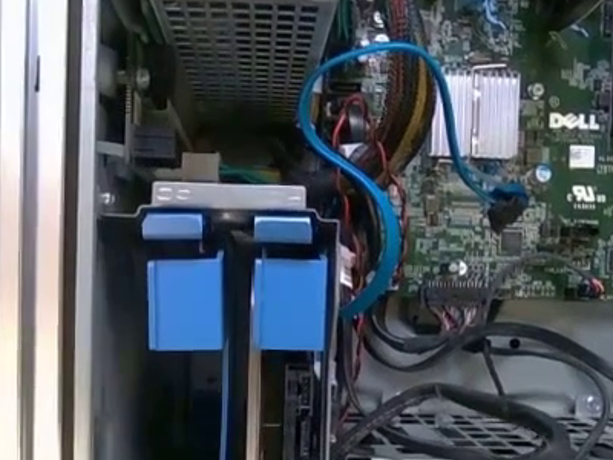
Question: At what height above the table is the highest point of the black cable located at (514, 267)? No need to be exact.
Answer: Approximately 5 cm

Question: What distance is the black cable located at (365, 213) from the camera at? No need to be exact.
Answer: Approximately 25 cm

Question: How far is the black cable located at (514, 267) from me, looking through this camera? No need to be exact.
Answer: Approximately 31 cm

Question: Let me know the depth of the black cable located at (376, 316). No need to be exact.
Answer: Approximately 31 cm

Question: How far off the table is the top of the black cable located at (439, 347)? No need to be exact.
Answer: Approximately 4 cm

